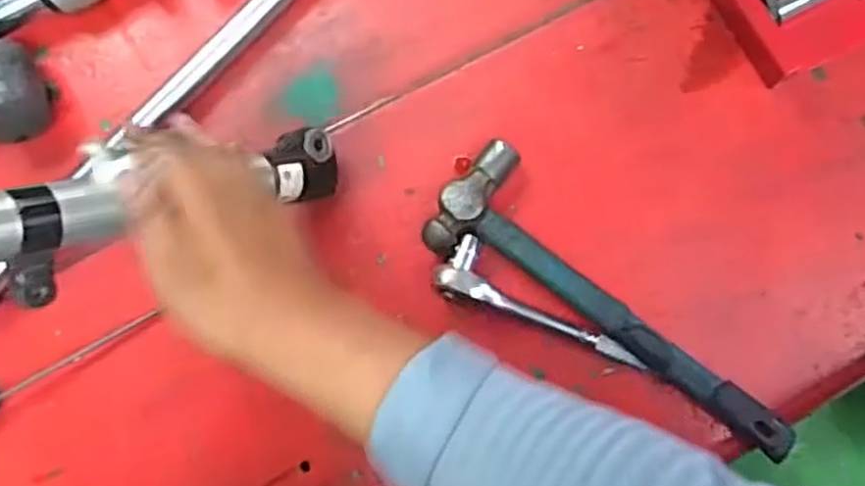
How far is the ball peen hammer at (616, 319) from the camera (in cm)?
52.4
